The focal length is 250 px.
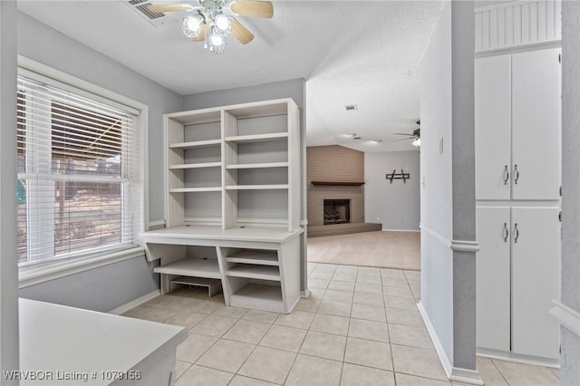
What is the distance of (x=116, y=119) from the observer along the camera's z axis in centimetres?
254

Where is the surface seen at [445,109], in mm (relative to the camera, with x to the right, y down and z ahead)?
(1081, -583, 1714)

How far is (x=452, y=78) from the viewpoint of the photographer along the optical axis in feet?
5.16

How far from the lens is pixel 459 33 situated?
5.07ft

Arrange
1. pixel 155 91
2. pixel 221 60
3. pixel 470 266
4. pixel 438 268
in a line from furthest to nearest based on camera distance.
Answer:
pixel 155 91, pixel 221 60, pixel 438 268, pixel 470 266

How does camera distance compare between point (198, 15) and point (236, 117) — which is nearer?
point (198, 15)

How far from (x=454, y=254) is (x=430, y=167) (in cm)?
85

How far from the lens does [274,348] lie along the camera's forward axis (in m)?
1.91

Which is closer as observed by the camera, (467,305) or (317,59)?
(467,305)

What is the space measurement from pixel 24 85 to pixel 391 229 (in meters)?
8.06

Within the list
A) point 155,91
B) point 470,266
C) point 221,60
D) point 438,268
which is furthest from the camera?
point 155,91

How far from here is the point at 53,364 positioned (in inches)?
24.0

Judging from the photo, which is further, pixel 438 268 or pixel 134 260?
pixel 134 260

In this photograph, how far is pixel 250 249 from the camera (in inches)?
115

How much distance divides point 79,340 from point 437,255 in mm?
2170

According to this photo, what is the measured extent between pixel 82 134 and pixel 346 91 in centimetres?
301

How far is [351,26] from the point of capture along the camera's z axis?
2.01m

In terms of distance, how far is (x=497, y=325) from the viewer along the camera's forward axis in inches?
69.3

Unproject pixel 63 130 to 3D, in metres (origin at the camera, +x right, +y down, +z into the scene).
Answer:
(-1.91, -0.52, 2.08)

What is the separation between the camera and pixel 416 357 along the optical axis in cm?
179

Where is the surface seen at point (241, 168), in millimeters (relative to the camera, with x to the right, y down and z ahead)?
(-563, -289, 2859)

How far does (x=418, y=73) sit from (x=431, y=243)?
1952mm

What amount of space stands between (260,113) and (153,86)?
4.24ft
